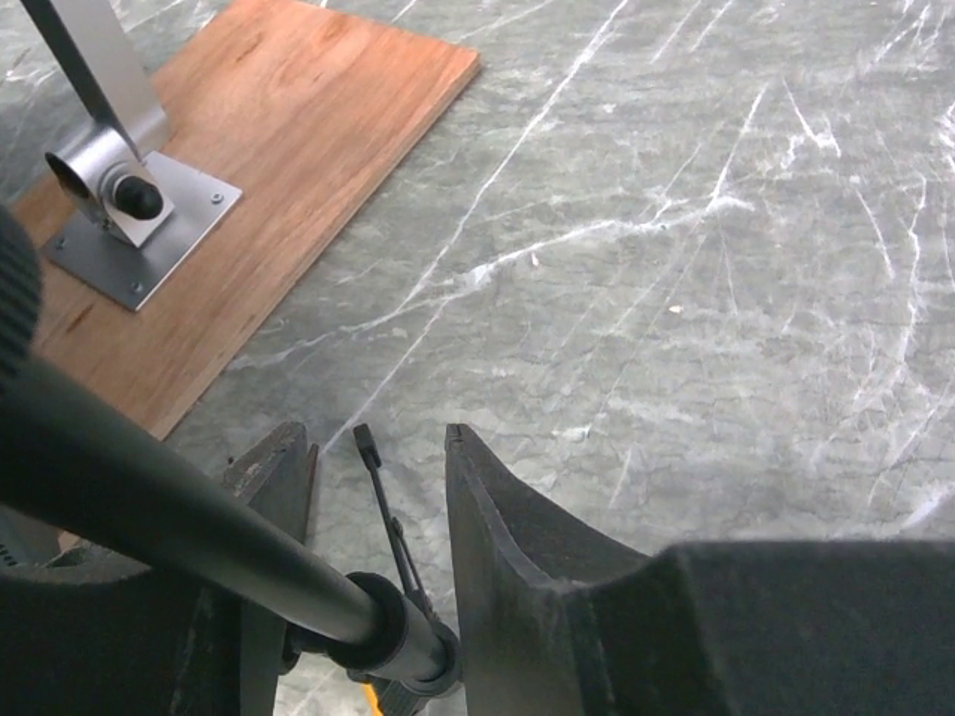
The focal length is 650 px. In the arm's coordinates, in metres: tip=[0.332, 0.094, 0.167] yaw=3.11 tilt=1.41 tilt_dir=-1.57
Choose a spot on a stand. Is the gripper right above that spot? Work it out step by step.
Stand: pixel (145, 500)
Spot straight below the gripper: (455, 579)
Error right in the image ≈ 0.000 m
Error up in the image ≈ -0.042 m (measured parallel to the ground, though from here the point appears above the landing spot)
Image right, in the arm's axes = (cos(yaw), sin(yaw)) = (cos(3.11), sin(3.11)) = (-1.000, 0.032)
Image up, in the arm's axes = (-sin(yaw), cos(yaw)) = (-0.032, -1.000)
Move = error right × image right + error up × image up = 0.000 × (-1.000, 0.032) + (-0.042) × (-0.032, -1.000) = (0.001, 0.042) m
New position = tip + move = (0.332, 0.094) + (0.001, 0.042) = (0.333, 0.136) m
Distance to move = √(0.001² + 0.042²) = 0.042 m
Lined up (within 0.02 m)? 0.042 ≥ 0.02, so no
